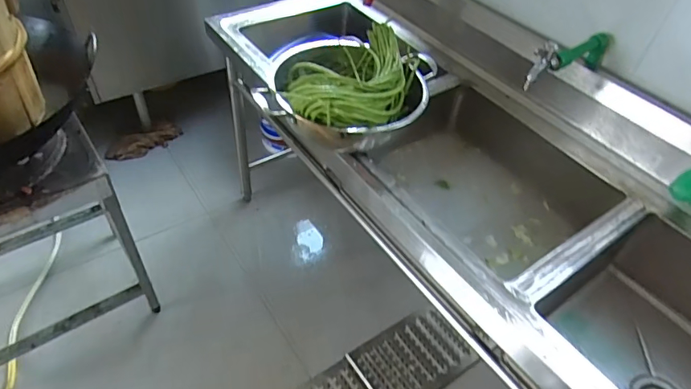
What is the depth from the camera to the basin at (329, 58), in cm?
97.3
